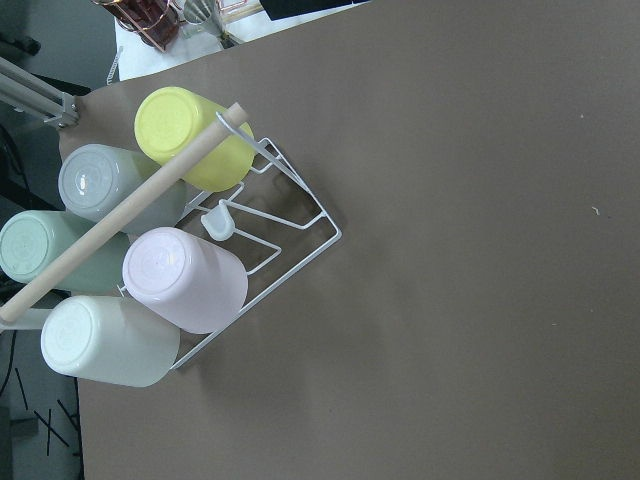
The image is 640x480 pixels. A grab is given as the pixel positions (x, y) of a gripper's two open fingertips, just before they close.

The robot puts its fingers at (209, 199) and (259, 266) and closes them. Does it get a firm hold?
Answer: Yes

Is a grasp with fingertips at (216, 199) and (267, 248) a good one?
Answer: Yes

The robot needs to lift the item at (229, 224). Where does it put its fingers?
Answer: [[211, 196], [264, 261]]

